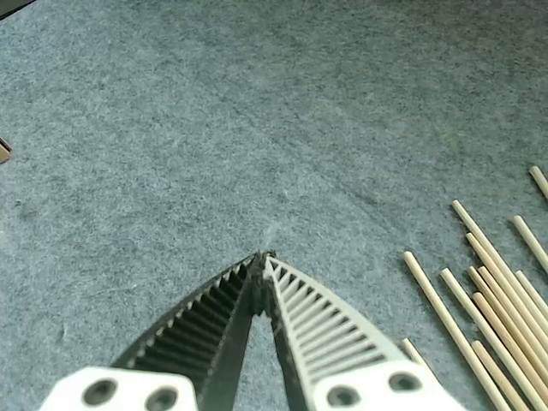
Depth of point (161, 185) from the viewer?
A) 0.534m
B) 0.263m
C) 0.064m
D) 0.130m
B
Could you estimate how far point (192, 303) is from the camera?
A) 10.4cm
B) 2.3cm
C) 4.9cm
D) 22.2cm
A
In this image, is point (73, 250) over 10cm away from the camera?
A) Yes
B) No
A
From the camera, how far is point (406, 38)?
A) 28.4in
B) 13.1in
B
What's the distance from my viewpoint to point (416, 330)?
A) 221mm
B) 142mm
A
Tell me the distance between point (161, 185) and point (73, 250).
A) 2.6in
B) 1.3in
A
